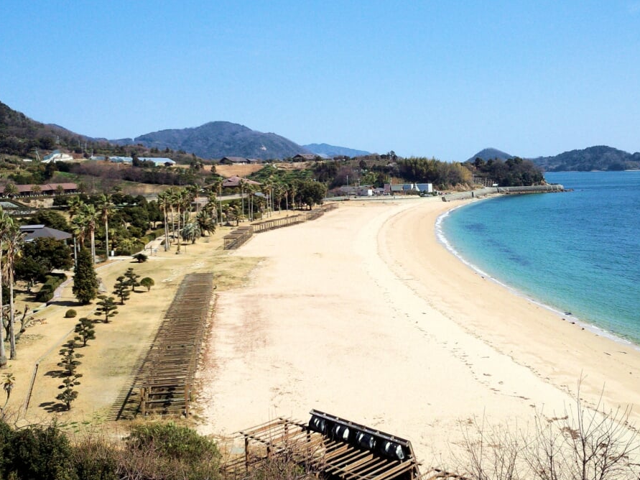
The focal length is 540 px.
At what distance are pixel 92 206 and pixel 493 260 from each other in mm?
35722

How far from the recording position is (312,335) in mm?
27157

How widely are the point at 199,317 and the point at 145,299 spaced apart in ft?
28.9

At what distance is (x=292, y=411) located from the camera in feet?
60.8

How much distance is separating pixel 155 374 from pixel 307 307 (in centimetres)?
1308

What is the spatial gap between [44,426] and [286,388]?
799 centimetres

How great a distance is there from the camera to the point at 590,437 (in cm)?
1615

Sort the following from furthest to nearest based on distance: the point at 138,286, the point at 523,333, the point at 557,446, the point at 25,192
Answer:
the point at 25,192 → the point at 138,286 → the point at 523,333 → the point at 557,446

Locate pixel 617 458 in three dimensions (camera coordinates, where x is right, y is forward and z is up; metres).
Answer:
(4.92, 8.63, -3.62)

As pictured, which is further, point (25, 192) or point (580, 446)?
point (25, 192)

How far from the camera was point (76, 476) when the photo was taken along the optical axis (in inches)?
404

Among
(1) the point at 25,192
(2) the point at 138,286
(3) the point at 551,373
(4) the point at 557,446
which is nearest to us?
(4) the point at 557,446

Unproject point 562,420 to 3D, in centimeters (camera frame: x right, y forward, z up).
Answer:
(812, 1759, -607)

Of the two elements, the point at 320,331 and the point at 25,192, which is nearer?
the point at 320,331

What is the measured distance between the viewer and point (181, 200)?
194 feet

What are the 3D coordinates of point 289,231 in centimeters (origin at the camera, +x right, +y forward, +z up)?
(-385, 6853, 104)

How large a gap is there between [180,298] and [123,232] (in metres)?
29.6

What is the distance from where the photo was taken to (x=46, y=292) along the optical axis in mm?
35139

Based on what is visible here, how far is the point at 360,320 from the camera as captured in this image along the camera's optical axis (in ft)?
97.1

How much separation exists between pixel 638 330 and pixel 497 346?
9.24 metres

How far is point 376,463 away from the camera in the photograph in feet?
44.1

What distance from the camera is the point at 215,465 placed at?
12.6 m

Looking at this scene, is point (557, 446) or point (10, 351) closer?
point (557, 446)
